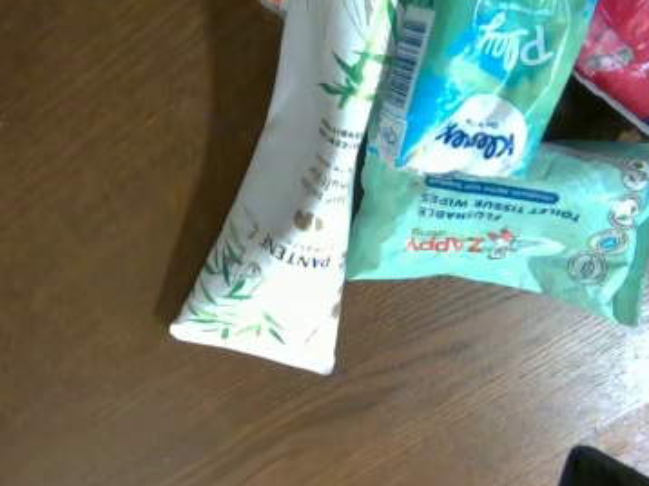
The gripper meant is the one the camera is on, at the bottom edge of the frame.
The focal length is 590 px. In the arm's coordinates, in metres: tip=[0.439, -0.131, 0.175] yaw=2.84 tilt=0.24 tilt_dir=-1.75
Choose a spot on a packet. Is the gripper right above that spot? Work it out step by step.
Packet: pixel (263, 307)
Spot straight below the gripper: (268, 283)
Offset right in the image ≈ -0.002 m
Offset up in the image ≈ -0.012 m
Image right, in the arm's axes = (cos(yaw), sin(yaw)) = (cos(2.84), sin(2.84)) = (-0.955, 0.297)
Image up, in the arm's axes = (-sin(yaw), cos(yaw)) = (-0.297, -0.955)
Move = offset right · image right + offset up · image up = -0.002 · (-0.955, 0.297) + (-0.012) · (-0.297, -0.955) = (0.005, 0.011) m
Target = tip + move = (0.439, -0.131) + (0.005, 0.011) = (0.444, -0.120) m
Distance to move = √(0.005² + 0.011²) = 0.012 m
Lined up (within 0.02 m)? 0.012 < 0.02, so yes
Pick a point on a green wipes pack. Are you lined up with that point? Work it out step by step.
Green wipes pack: pixel (544, 234)
Spot straight below the gripper: (268, 283)
Offset right in the image ≈ 0.109 m
Offset up in the image ≈ 0.020 m
Image right, in the arm's axes = (cos(yaw), sin(yaw)) = (cos(2.84), sin(2.84)) = (-0.955, 0.297)
Image up, in the arm's axes = (-sin(yaw), cos(yaw)) = (-0.297, -0.955)
Move = offset right · image right + offset up · image up = 0.109 · (-0.955, 0.297) + 0.020 · (-0.297, -0.955) = (-0.110, 0.013) m
Target = tip + move = (0.439, -0.131) + (-0.110, 0.013) = (0.329, -0.118) m
Distance to move = √((-0.110)² + 0.013²) = 0.111 m
Lined up (within 0.02 m)? 0.111 ≥ 0.02, so no
